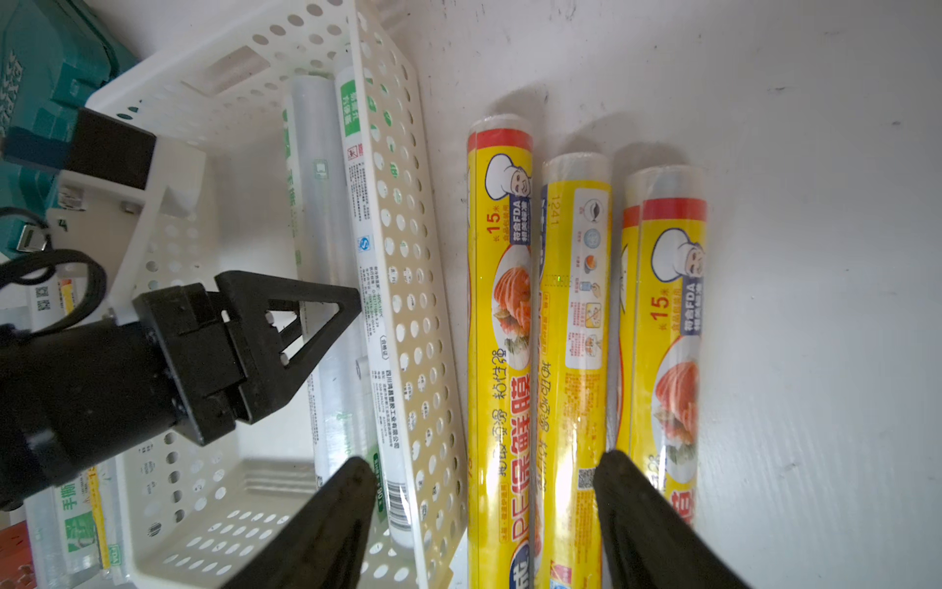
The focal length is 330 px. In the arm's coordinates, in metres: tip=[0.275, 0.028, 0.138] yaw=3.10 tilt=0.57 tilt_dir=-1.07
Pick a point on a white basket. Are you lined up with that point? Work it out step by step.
White basket: pixel (207, 501)
Going straight down, the gripper lands at: (533, 379)
Offset right in the picture ≈ -0.285 m
Offset up in the picture ≈ -0.123 m
Picture right, in the arm's axes = (cos(yaw), sin(yaw)) = (cos(3.10), sin(3.10)) = (-0.999, 0.042)
Picture up, in the arm's axes = (-sin(yaw), cos(yaw)) = (-0.042, -0.999)
Move = offset right × picture right + offset up × picture up = -0.285 × (-0.999, 0.042) + (-0.123) × (-0.042, -0.999) = (0.290, 0.111) m
Goal = tip + move = (0.275, 0.028) + (0.290, 0.111) = (0.565, 0.139) m
Length of the move = √(0.290² + 0.111²) = 0.311 m
Lined up (within 0.02 m)? 0.311 ≥ 0.02, so no
